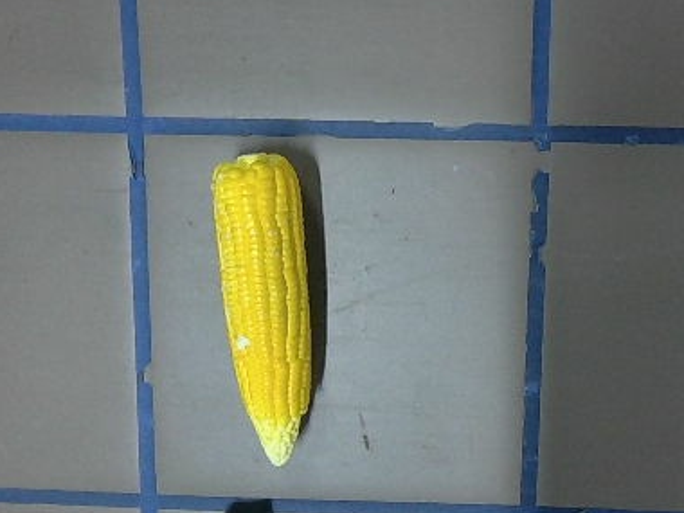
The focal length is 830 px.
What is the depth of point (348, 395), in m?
0.519
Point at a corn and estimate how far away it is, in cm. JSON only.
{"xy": [260, 224], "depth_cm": 45.9}
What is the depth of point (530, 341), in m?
0.509
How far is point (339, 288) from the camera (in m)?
0.508
